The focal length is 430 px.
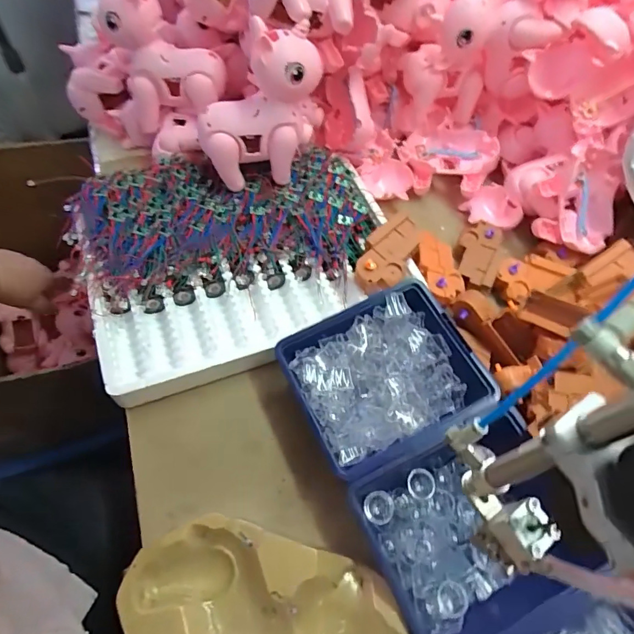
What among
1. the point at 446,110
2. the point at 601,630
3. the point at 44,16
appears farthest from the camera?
the point at 44,16

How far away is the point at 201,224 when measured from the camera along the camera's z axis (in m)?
0.484

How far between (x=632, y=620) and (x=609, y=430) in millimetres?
288

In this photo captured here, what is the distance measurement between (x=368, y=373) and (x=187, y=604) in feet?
0.781

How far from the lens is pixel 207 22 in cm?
55.2

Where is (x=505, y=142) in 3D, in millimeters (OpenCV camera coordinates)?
(265, -246, 609)

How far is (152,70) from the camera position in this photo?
1.763 feet

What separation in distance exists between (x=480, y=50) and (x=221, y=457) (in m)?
0.543

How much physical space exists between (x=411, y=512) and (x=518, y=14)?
0.557 metres

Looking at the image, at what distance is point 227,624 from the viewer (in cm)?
32.8

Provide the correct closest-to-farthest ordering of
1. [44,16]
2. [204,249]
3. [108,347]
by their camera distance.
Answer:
[108,347], [204,249], [44,16]

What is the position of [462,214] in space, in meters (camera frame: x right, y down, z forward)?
(0.202, -0.142, 0.600)

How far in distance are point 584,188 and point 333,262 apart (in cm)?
31.6

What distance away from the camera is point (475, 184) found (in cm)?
57.9

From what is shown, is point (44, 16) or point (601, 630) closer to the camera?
point (601, 630)

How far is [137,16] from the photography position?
1.542ft

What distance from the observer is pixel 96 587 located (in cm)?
38.5

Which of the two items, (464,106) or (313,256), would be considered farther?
(464,106)

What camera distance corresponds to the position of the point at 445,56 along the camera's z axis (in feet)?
1.708

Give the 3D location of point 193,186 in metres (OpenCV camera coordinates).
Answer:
(-0.144, -0.151, 0.502)

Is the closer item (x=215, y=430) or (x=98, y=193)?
(x=215, y=430)

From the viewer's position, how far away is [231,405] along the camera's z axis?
1.399ft
